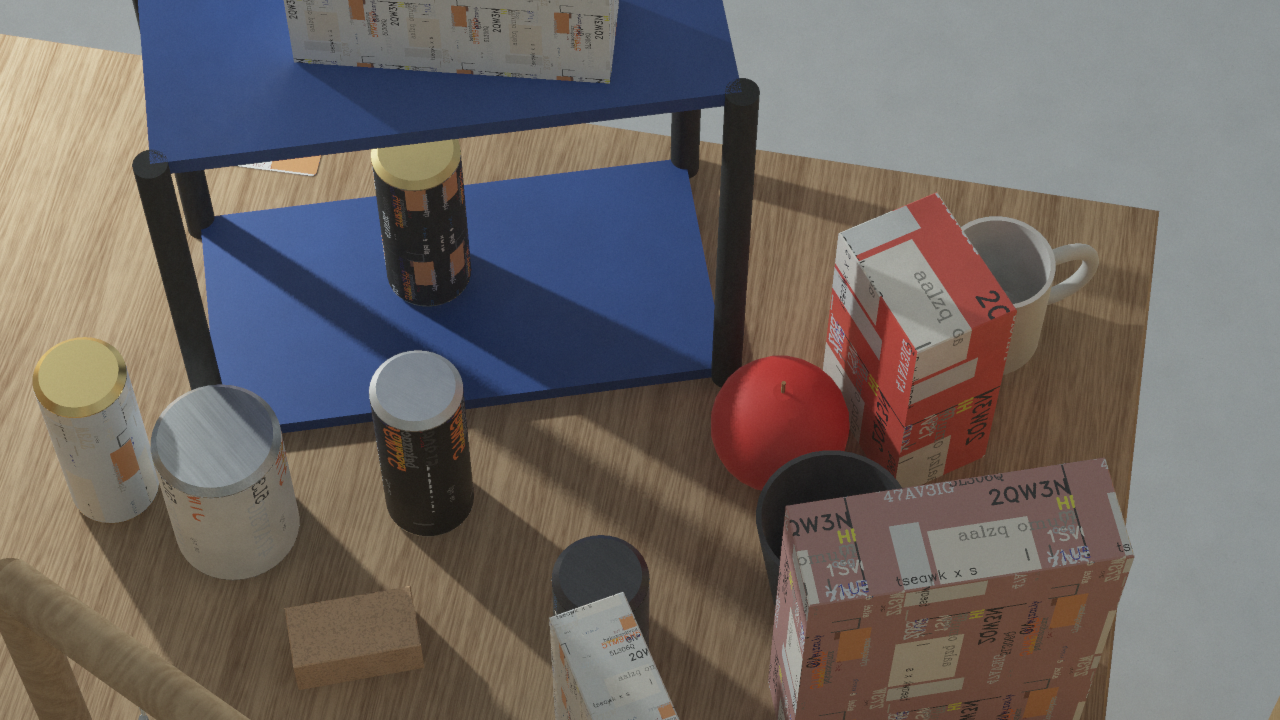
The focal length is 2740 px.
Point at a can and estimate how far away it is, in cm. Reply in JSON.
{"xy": [423, 220], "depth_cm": 163.3}
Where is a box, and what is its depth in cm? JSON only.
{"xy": [917, 341], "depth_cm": 152.2}
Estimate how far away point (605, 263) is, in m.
1.736
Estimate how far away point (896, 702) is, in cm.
150.6
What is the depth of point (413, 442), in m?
1.544
